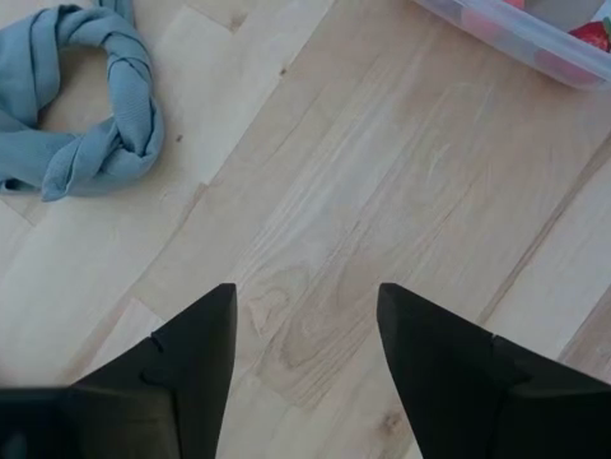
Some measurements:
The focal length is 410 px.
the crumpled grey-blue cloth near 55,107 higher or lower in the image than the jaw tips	Higher.
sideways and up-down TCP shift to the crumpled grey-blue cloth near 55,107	6.8 inches to the left, 1.6 inches up.
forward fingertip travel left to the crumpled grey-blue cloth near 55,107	8.6 inches.
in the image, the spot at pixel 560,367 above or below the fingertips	Below.
